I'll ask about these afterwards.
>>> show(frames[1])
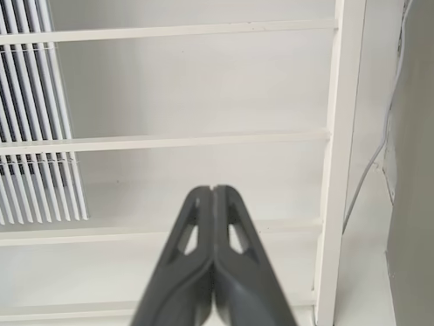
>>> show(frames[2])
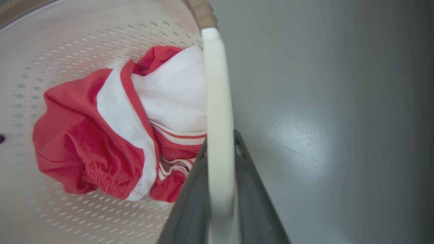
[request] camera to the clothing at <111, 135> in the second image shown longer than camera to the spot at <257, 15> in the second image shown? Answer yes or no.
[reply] No
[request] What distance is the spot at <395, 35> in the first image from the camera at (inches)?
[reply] 37.6 inches
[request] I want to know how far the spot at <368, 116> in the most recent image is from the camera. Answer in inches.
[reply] 6.7 inches
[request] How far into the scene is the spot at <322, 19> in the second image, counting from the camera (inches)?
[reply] 7.3 inches
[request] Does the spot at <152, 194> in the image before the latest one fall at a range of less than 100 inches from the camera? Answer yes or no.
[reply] Yes
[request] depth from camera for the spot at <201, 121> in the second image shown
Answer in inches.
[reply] 6.4 inches
